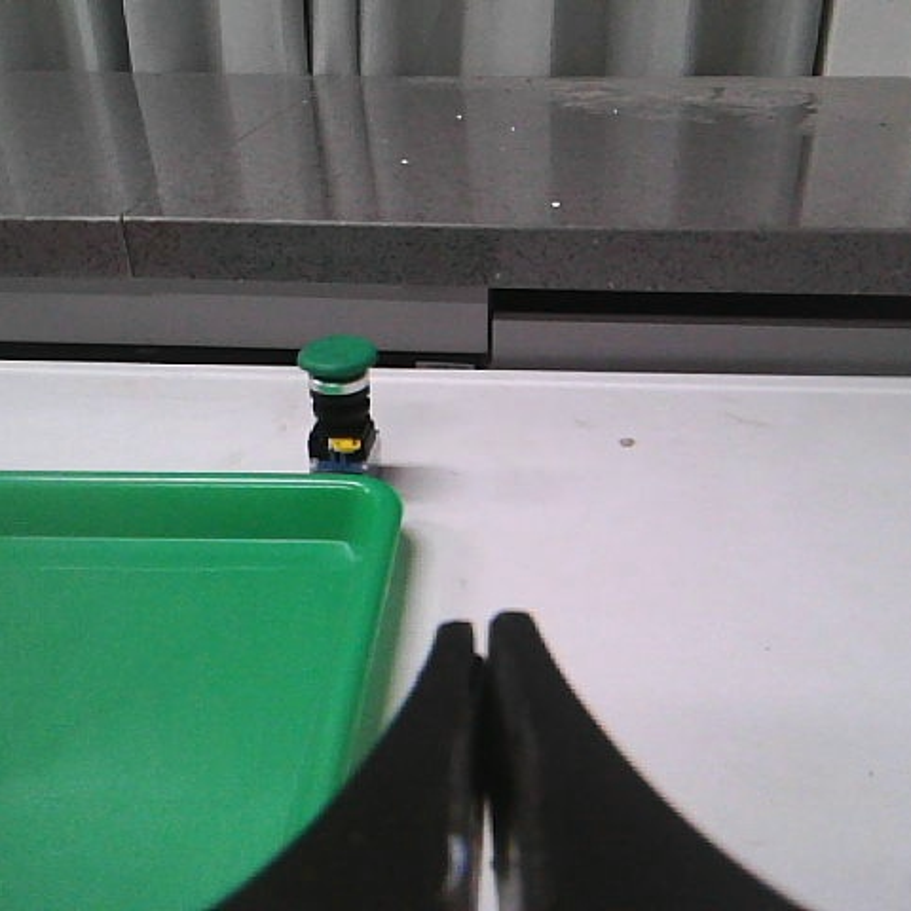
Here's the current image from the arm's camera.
> How far ahead of your fingertips is the green tray seen at x=124, y=659, counting only the way the gripper faces?
221 mm
> Compute the lateral displacement of the green tray seen at x=124, y=659 from the center of the fingertips.
143 mm to the left
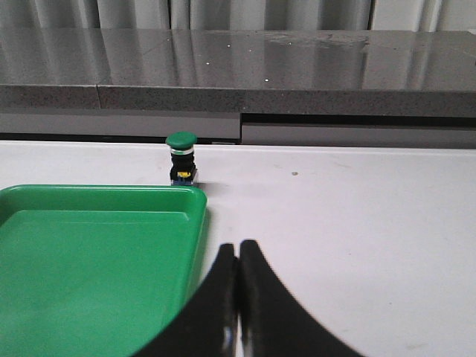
> How far ahead of your fingertips is the green tray seen at x=101, y=260, counting only the way the gripper faces?
218 mm
> Compute the lateral displacement of the green tray seen at x=101, y=260 from the center of the fingertips.
138 mm to the left
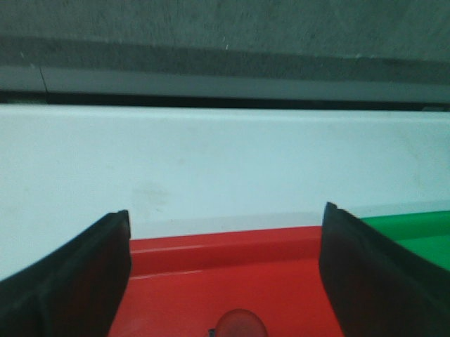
> How far ahead of your fingertips is the green tray seen at x=422, y=233, counting only the way the gripper faces?
237 mm
> Compute the lateral displacement of the green tray seen at x=422, y=233 from the center of the fingertips.
226 mm to the right
